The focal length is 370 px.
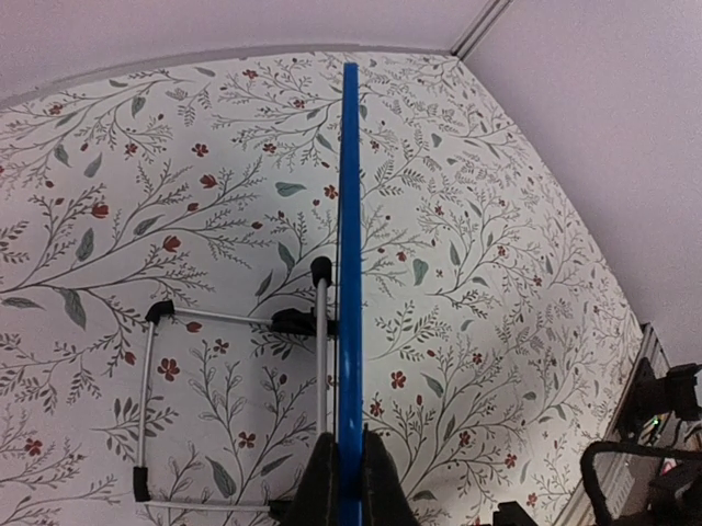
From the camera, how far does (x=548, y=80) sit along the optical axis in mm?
626

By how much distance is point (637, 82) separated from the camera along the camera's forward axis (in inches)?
19.11

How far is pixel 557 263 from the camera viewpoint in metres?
0.52

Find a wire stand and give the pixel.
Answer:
(146,395)

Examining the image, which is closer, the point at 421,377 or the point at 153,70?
the point at 421,377

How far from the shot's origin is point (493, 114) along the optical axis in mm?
642

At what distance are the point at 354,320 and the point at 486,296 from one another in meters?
0.36

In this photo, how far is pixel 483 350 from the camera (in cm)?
38.3

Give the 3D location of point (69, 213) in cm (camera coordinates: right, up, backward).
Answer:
(-24.1, 3.9, -26.1)

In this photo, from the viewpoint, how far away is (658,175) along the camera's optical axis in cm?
51.7

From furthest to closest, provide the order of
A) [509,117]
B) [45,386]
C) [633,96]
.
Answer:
1. [509,117]
2. [633,96]
3. [45,386]

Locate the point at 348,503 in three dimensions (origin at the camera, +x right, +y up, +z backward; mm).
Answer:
(0, -57, -74)

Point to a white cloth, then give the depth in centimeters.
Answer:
[88, 220], 26.7 centimeters

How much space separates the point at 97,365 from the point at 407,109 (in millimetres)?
500

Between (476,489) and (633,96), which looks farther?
(633,96)

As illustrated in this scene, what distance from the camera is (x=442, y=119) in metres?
0.55

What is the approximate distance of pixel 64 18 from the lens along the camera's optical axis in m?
0.25

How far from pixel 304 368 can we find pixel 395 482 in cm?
23.7
